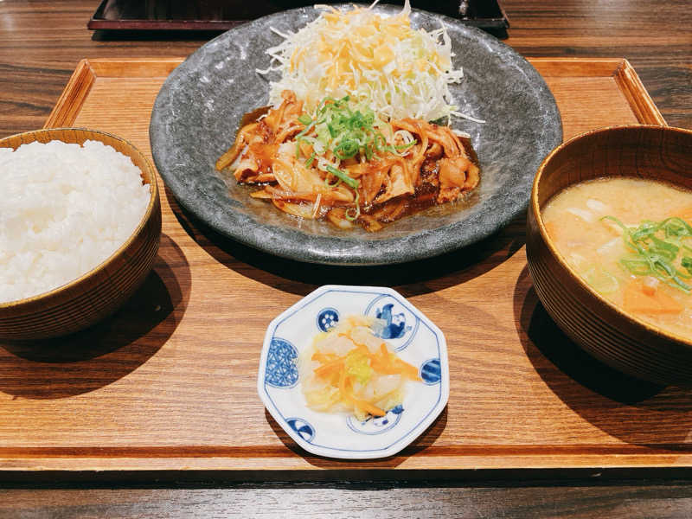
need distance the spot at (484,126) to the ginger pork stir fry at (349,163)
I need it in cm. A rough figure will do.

11

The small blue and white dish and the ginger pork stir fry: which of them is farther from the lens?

ginger pork stir fry

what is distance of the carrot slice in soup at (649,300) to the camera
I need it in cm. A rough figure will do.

28

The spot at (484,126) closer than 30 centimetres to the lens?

Nope

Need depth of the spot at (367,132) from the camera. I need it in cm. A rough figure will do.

41

